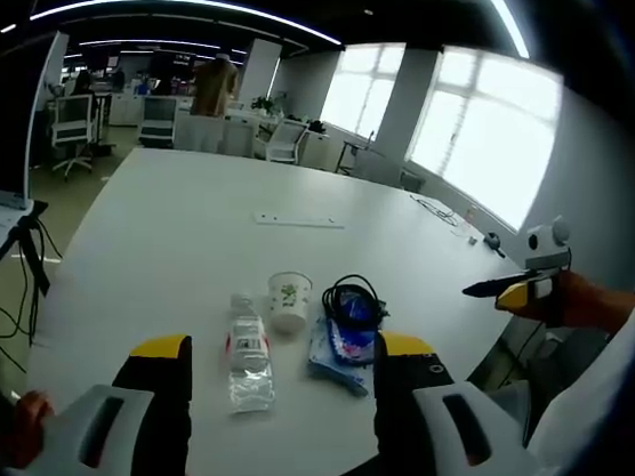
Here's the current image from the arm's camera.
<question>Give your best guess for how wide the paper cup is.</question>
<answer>2.2 inches</answer>
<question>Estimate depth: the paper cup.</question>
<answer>14.2 inches</answer>
